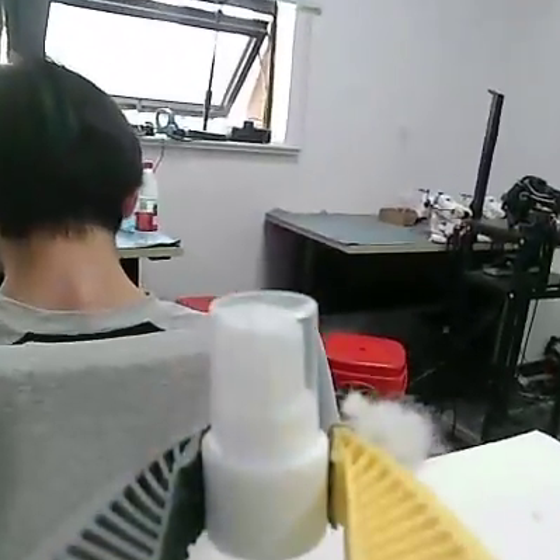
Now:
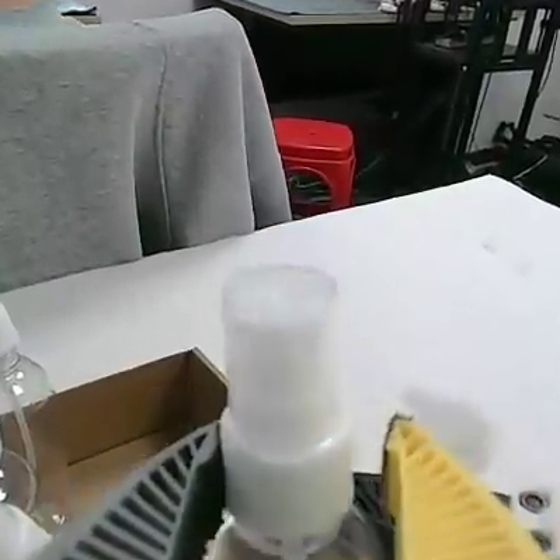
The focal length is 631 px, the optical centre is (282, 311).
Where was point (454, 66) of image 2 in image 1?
[501, 293]
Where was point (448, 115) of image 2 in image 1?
[497, 334]
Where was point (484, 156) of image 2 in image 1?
[536, 368]
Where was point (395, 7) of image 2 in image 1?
[444, 238]
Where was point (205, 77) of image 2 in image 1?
hidden
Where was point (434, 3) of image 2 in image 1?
[481, 236]
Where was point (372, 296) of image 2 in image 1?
out of view
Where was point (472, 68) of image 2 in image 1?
[518, 295]
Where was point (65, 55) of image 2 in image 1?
[169, 360]
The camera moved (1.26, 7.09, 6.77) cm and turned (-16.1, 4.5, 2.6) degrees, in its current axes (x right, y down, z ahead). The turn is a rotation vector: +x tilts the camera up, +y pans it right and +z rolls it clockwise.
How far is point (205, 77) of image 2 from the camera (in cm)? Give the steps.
Same point in image 1: hidden, so can't triangulate
Depth ~ 48.8 cm
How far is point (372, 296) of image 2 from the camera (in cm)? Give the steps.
Same point in image 1: out of view, so can't triangulate
Depth ~ 48.5 cm
